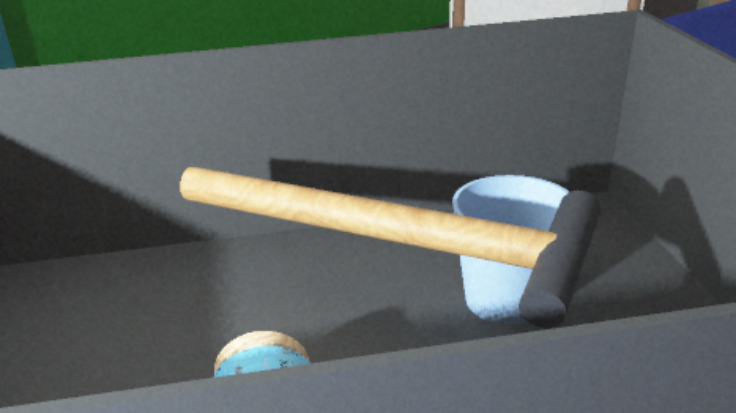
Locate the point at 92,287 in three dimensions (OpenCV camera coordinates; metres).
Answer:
(-0.227, 0.067, 0.615)

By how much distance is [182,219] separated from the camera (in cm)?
66.3

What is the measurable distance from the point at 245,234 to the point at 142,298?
11.8 cm

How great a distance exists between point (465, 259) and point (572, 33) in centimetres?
23.3

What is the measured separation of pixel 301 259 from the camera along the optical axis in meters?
0.644

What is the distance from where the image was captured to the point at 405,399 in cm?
27.9

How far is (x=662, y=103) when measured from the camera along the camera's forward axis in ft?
2.065

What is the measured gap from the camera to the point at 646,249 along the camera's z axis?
2.105 ft

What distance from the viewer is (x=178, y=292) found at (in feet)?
1.988

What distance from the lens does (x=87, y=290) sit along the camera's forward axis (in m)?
0.612

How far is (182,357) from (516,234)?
0.823ft

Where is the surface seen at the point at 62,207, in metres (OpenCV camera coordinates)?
(-0.258, 0.001, 0.636)

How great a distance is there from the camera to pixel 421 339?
544 millimetres
